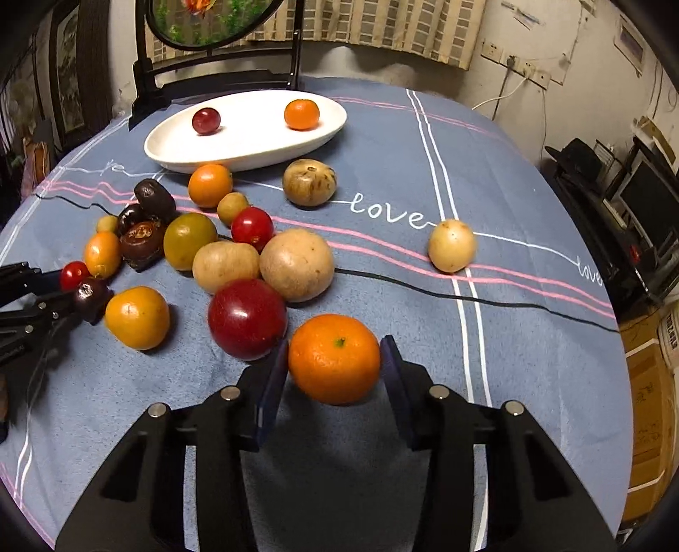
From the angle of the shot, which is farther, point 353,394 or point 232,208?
point 232,208

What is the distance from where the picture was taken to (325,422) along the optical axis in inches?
4.54

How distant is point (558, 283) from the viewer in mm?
170

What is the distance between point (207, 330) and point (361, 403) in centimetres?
9.7

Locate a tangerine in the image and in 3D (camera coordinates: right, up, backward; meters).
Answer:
[334,357], at (-0.001, -0.033, -0.104)

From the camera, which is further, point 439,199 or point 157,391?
point 439,199

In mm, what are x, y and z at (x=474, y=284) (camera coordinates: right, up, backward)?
(101, -5, -172)

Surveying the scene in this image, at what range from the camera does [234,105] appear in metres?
0.32

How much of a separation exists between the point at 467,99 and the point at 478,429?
3.848ft

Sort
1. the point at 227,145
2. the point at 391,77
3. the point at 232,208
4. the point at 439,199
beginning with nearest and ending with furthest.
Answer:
the point at 232,208
the point at 439,199
the point at 227,145
the point at 391,77

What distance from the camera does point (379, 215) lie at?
0.21 meters

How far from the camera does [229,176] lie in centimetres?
19.0

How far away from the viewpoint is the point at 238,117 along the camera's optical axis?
12.51 inches

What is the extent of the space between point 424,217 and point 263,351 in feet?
0.55

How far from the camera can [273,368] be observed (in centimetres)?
9.4

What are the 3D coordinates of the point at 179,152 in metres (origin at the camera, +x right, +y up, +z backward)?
(-0.193, 0.153, -0.252)

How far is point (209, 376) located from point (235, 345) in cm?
3.3

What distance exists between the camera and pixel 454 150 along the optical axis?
0.29 meters
